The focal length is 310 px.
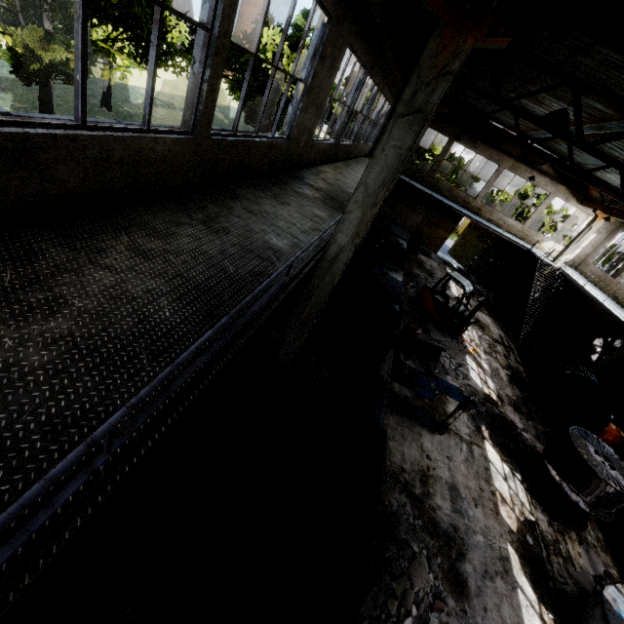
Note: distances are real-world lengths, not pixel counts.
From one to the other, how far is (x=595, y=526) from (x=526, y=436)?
2849mm

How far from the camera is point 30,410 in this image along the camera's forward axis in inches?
77.5

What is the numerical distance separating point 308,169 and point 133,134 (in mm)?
8183

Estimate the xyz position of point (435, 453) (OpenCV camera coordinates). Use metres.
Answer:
(3.50, 4.02, 8.84)

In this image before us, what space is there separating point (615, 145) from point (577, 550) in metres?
15.5

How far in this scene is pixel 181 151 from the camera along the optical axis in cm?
472

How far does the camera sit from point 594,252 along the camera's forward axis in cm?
2280

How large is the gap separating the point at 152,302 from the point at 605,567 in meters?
12.7

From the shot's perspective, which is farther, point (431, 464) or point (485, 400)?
point (485, 400)

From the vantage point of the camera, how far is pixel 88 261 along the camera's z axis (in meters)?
3.16

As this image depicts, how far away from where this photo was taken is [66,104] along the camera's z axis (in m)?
18.5

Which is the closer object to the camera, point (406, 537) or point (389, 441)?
point (406, 537)

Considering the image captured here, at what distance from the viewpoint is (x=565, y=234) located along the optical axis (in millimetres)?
46688

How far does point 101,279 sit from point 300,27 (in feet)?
112

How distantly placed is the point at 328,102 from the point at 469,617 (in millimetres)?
25862

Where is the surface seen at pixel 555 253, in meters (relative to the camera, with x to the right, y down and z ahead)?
(18.62, -4.51, 23.88)

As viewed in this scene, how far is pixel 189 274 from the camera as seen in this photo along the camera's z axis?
146 inches

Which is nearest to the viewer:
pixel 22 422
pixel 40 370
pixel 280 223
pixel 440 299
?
pixel 22 422

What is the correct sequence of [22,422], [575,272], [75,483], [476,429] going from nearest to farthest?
[75,483], [22,422], [476,429], [575,272]

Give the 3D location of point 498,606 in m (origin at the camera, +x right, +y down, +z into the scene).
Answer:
(3.79, 5.99, 6.34)

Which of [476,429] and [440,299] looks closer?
[476,429]

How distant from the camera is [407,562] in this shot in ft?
19.0

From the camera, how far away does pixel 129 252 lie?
140 inches
